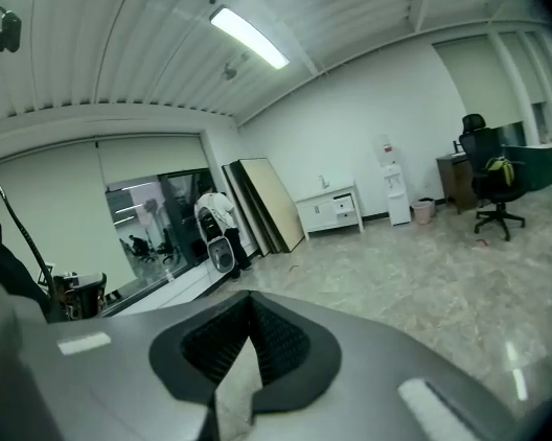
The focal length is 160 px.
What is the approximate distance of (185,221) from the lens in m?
2.27

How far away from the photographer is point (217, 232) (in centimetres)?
222.0

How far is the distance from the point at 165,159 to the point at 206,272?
6.309ft

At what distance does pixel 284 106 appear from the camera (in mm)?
2759

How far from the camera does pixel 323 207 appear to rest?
2.65 meters

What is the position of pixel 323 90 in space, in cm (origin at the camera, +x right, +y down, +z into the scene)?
(93.8, -233.6, 235.8)

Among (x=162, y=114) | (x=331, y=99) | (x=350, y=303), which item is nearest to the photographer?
(x=350, y=303)

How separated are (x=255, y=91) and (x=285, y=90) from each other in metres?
0.57

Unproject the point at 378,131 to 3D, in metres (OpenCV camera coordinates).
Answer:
(1.765, -1.455, 2.242)

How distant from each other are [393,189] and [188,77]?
10.812 ft

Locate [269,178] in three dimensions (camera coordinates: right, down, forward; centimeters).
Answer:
(-12.5, -83.8, 306.1)

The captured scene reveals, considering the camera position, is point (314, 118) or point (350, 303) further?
point (314, 118)

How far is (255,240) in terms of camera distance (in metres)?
2.89

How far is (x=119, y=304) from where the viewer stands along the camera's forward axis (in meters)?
1.22

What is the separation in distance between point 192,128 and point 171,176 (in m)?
1.00

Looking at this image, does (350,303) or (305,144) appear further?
(305,144)

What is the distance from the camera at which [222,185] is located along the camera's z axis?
2.75 metres

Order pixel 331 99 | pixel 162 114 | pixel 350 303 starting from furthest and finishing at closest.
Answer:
1. pixel 331 99
2. pixel 162 114
3. pixel 350 303

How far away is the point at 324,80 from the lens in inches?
89.71

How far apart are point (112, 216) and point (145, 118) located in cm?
147.6

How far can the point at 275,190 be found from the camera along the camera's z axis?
10.044 feet

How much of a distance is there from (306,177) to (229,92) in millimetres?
2141

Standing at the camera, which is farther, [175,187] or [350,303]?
[175,187]
